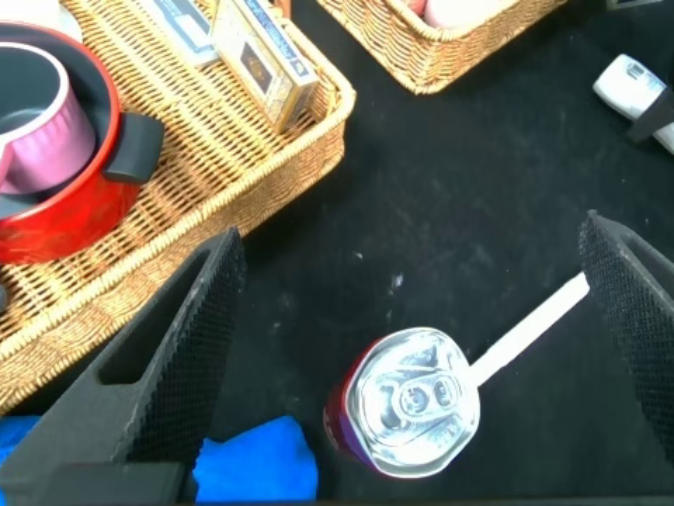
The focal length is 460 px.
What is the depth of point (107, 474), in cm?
6.0
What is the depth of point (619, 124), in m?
0.442
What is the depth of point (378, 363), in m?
0.175
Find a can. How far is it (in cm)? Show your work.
Position in the image: (403, 405)
Edge pixels: (365, 462), (456, 344)
Apparent span = √((456 - 365)² + (462 - 344)²) = 149 px
Physical span ≈ 5.7 cm
Distance = focal length · physical span / apparent span = 460 · 5.7 / 149 = 17.6 cm
